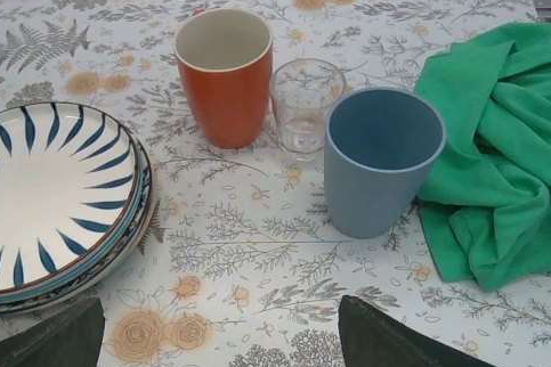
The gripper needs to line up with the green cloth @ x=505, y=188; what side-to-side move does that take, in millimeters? 196 millimeters to the right
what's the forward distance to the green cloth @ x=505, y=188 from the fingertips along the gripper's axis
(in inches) 5.9 inches
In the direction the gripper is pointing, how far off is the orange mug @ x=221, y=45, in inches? 12.4 inches
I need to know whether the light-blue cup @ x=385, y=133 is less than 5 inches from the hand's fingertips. no
